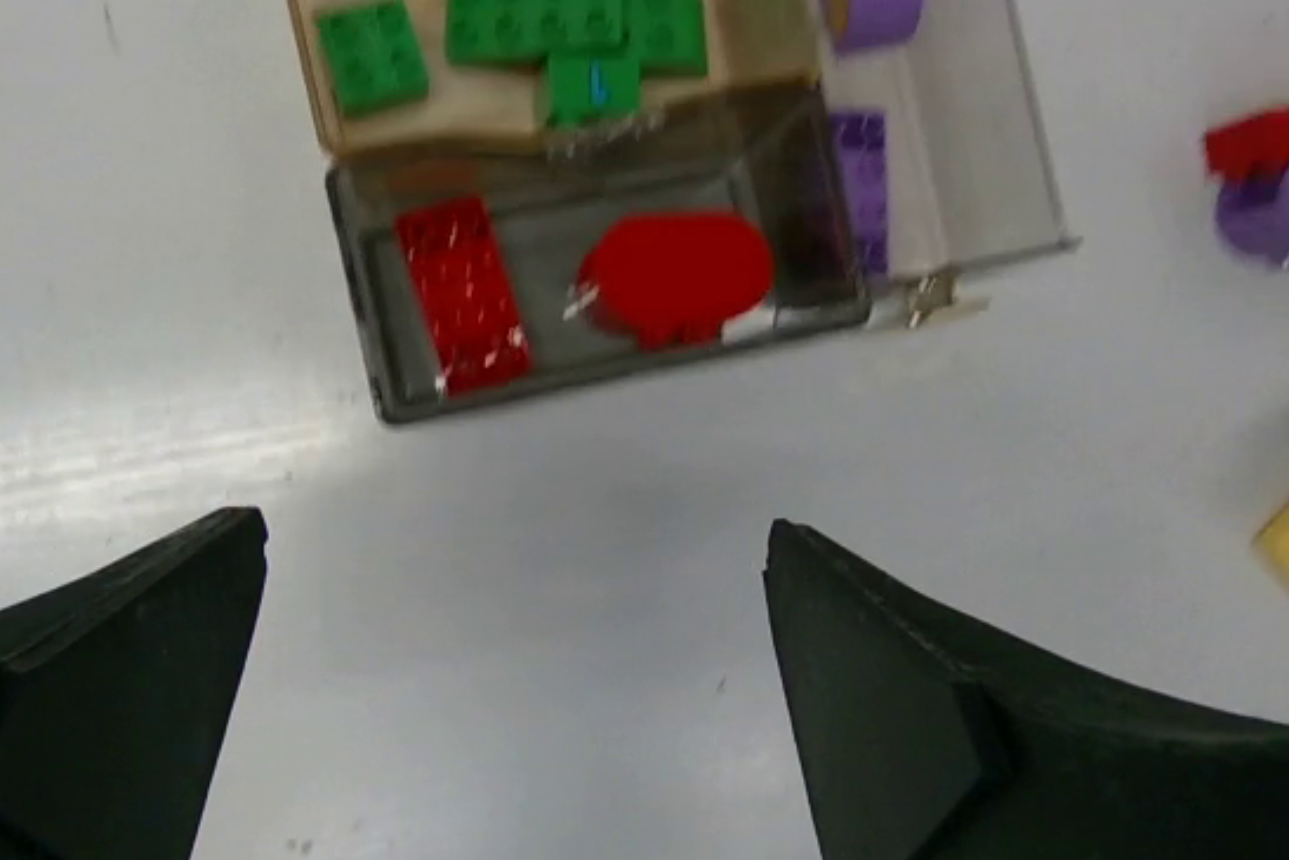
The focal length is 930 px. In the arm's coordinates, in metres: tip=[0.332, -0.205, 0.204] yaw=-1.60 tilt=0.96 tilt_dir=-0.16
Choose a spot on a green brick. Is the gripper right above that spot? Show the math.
Green brick: pixel (371, 45)
Spot straight below the gripper: (434, 510)
Gap right in the image: about -0.027 m
Gap up in the image: about 0.157 m
Image right, in the arm's axes = (cos(yaw), sin(yaw)) = (cos(-1.60), sin(-1.60)) = (-0.029, -1.000)
Image up, in the arm's axes = (-sin(yaw), cos(yaw)) = (1.000, -0.029)
Move = gap right * image right + gap up * image up = -0.027 * (-0.029, -1.000) + 0.157 * (1.000, -0.029) = (0.158, 0.022) m
Goal = tip + move = (0.332, -0.205) + (0.158, 0.022) = (0.490, -0.183) m
Distance to move = sqrt(0.158^2 + 0.022^2) = 0.160 m
Lined up (within 0.02 m)? 0.160 >= 0.02, so no
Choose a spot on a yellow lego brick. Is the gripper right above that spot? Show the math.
Yellow lego brick: pixel (1278, 540)
Spot straight below the gripper: (434, 510)
Gap right in the image: about 0.353 m
Gap up in the image: about -0.012 m
Image right, in the arm's axes = (cos(yaw), sin(yaw)) = (cos(-1.60), sin(-1.60)) = (-0.029, -1.000)
Image up, in the arm's axes = (-sin(yaw), cos(yaw)) = (1.000, -0.029)
Move = gap right * image right + gap up * image up = 0.353 * (-0.029, -1.000) + (-0.012) * (1.000, -0.029) = (-0.022, -0.353) m
Goal = tip + move = (0.332, -0.205) + (-0.022, -0.353) = (0.310, -0.558) m
Distance to move = sqrt((-0.022)^2 + (-0.353)^2) = 0.354 m
Lined up (within 0.02 m)? 0.354 >= 0.02, so no
